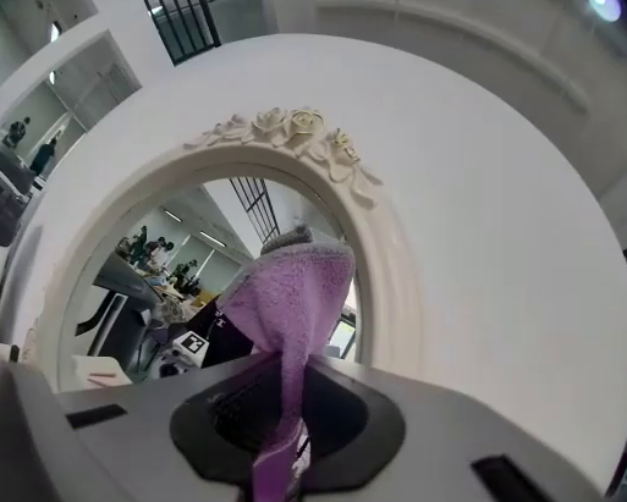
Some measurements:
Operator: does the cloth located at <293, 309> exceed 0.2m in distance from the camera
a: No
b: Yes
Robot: a: No
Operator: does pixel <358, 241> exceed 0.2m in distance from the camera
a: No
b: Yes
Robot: a: No
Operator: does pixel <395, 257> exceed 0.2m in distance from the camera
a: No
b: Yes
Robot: a: No
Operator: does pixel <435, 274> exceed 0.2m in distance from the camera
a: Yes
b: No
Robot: b: No
